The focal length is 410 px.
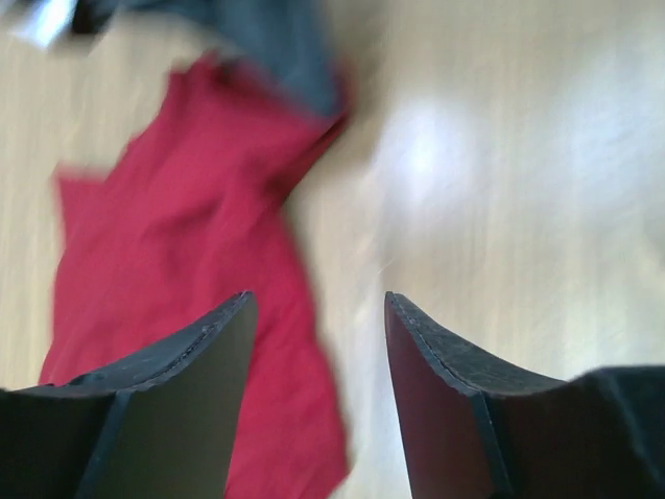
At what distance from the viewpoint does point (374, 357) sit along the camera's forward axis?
0.869 feet

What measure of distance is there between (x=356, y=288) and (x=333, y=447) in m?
0.108

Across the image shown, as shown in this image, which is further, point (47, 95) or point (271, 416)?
point (47, 95)

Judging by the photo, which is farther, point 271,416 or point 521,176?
point 271,416

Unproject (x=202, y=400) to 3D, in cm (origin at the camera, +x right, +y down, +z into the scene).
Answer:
(-3.0, 3.5, 9.4)

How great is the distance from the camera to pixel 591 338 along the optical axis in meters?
0.223

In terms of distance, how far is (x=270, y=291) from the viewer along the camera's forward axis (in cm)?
29.0

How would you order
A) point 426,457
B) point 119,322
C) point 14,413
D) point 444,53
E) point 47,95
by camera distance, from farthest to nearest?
point 47,95 → point 119,322 → point 444,53 → point 426,457 → point 14,413

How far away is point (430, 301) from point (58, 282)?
1.077 feet

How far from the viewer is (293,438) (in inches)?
11.06

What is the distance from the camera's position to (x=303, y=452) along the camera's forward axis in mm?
278

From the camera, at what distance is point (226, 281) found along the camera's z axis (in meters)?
0.301

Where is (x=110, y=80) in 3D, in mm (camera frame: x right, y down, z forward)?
(-193, -146, 354)

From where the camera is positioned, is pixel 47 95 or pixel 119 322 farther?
pixel 47 95

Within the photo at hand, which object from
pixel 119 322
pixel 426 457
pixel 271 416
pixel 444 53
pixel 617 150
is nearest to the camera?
pixel 426 457

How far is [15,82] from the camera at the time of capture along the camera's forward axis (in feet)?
1.304

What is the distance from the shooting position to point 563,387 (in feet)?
0.133

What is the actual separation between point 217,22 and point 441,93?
0.137 metres

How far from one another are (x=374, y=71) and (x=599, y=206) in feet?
0.525

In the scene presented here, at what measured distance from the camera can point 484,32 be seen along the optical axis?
0.814 feet

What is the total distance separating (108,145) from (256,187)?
0.159m

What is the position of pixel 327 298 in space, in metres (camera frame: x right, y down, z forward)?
(-0.004, 0.033, 0.278)

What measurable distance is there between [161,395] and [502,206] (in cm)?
22.0
